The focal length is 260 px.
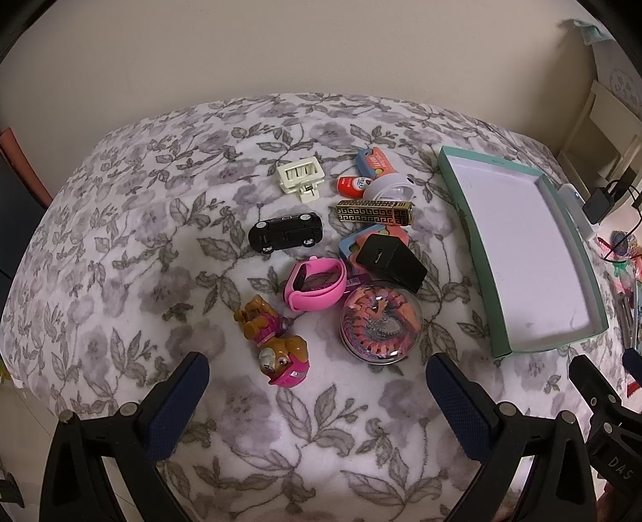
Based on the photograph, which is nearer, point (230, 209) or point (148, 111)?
point (230, 209)

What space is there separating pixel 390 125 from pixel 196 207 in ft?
1.10

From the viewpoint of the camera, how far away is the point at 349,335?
0.20 metres

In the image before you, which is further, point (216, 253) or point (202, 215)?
point (202, 215)

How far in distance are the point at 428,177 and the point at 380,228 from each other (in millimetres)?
137

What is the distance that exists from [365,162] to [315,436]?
0.31 meters

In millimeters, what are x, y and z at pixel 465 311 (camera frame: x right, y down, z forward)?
(145, 47, 225)

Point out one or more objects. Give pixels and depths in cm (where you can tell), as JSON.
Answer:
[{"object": "floral blanket", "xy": [108, 286], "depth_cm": 24.7}, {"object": "pink puppy toy", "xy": [275, 343], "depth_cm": 18.4}, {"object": "pink wristband", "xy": [315, 282], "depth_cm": 24.4}, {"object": "round clear case", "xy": [380, 324]}, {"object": "gold patterned box", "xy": [374, 211], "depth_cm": 25.0}, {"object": "black box", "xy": [390, 261], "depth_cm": 19.3}]

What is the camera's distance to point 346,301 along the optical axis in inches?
8.42

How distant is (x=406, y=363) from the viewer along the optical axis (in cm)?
20.3

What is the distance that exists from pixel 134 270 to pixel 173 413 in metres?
0.27

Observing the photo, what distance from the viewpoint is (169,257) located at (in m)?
0.26

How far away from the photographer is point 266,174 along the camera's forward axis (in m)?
0.33

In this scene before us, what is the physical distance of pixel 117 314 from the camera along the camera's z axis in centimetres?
22.7

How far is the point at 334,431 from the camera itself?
17.4 centimetres

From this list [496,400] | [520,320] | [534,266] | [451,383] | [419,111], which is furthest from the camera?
[419,111]

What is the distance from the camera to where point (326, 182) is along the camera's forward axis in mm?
316

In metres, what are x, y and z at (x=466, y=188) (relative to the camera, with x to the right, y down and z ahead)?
(0.203, -0.104, 0.310)
